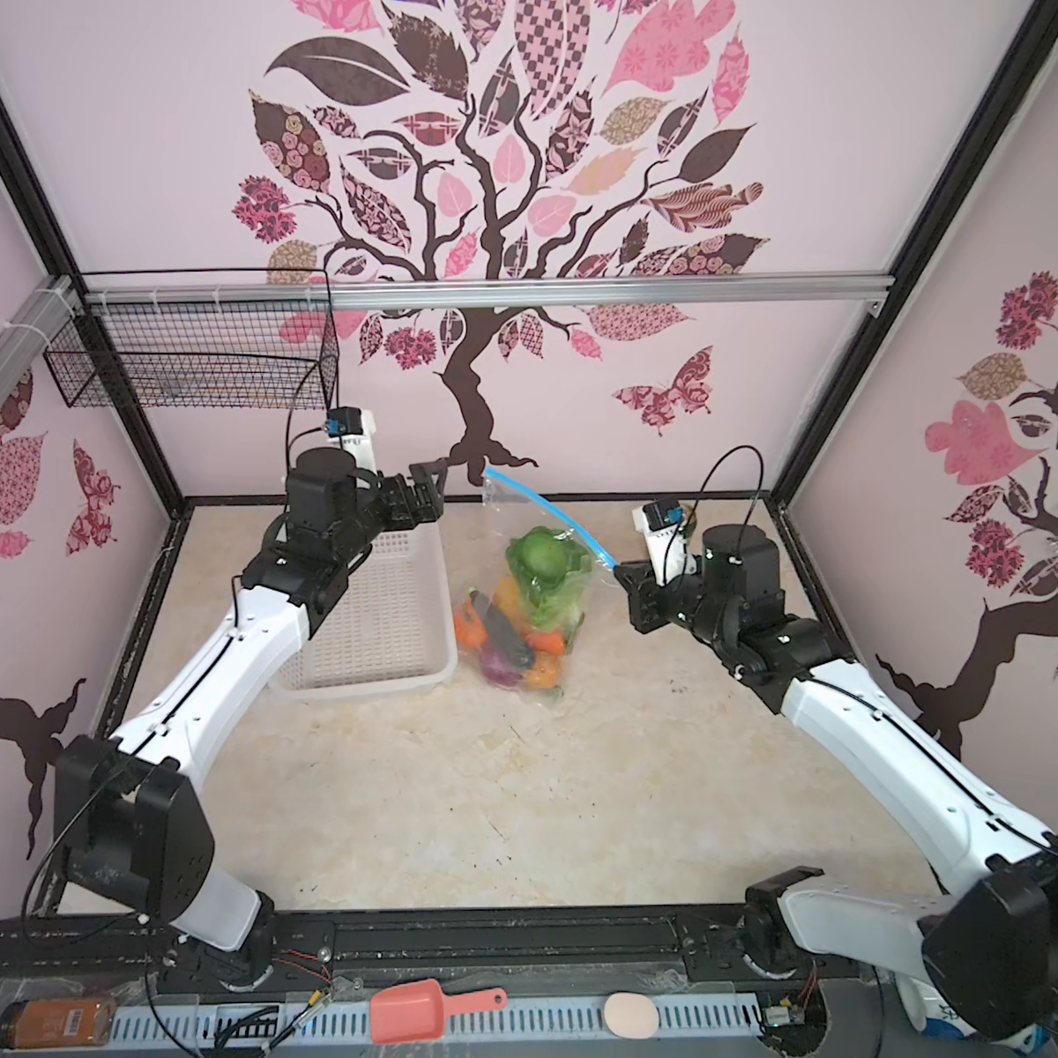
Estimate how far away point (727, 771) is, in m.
0.91
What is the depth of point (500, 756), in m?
0.92
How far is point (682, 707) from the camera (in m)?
0.97
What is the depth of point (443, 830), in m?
0.86
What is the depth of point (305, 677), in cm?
98.1
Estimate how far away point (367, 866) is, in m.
0.83
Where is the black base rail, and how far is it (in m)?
(712, 954), 0.748 m
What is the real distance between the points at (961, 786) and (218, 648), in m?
0.56
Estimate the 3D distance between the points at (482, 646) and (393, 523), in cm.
31.3
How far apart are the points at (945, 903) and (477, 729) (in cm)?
56.7
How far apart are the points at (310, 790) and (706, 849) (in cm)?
53.7
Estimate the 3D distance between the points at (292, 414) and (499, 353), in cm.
57.7
